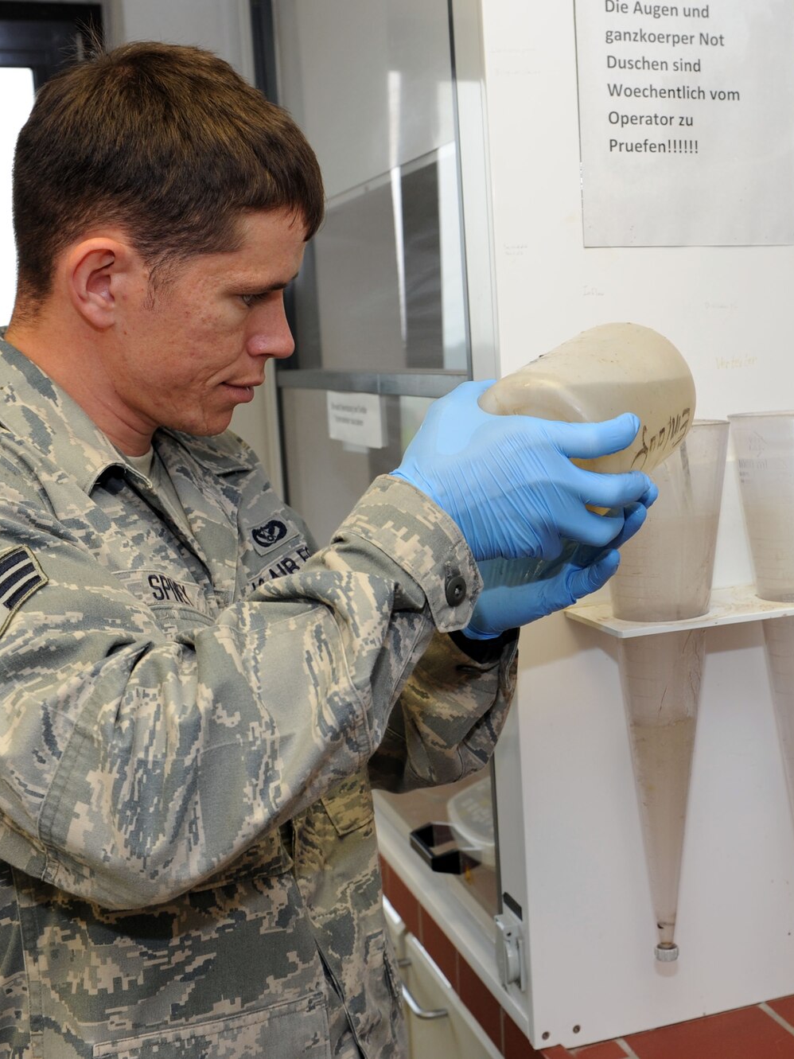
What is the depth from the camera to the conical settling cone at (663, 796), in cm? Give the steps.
Edge pixels: (661, 635), (661, 961)
True size across the line of sight ≈ 33.9 cm
Apparent size = 961 - 635 = 326 px
Focal length ≈ 1260 px
Depth = focal length × true size / apparent size = 1260 × 33.9 / 326 = 131.0 cm
